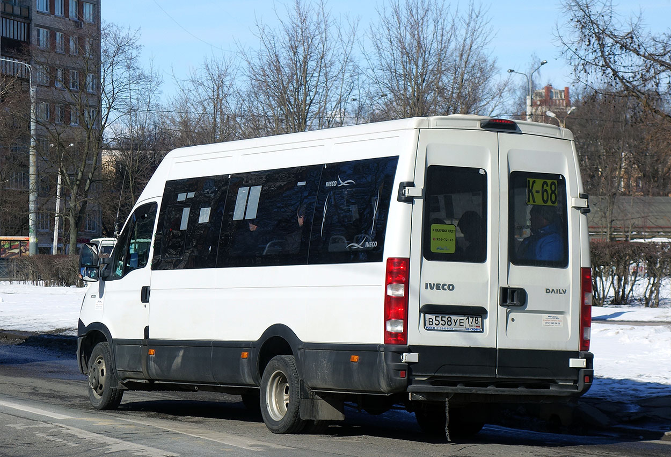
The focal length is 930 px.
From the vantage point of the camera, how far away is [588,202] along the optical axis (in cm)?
802

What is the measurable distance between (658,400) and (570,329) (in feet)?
8.69

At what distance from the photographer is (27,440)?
7590 mm

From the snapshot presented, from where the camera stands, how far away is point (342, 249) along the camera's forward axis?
7.68 metres

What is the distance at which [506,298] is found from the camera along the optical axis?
7.52 meters

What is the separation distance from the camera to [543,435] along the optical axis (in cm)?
901

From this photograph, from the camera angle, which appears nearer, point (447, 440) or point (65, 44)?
point (447, 440)

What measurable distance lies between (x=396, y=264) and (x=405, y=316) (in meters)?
0.41

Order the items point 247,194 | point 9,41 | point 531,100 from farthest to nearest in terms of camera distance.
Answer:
point 9,41 → point 531,100 → point 247,194

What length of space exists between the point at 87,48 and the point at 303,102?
21429mm

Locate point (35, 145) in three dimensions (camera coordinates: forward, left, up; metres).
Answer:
(44.53, 14.37, 3.98)

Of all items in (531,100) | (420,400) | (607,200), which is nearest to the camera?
(420,400)

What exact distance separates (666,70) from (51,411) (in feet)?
34.2

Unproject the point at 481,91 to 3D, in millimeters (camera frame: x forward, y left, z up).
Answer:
(28812, -4538, 4238)

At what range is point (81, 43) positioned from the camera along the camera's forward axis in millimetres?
48281

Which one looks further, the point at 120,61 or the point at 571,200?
the point at 120,61

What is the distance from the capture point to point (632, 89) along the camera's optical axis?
14.6 meters

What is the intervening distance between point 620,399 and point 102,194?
4414 centimetres

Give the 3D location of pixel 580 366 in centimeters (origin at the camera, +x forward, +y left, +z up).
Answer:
(772, -204, -114)

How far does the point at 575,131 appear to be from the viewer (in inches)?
2019

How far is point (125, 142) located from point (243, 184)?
44.9m

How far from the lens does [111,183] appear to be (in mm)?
52625

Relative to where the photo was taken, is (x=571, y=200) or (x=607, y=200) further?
(x=607, y=200)
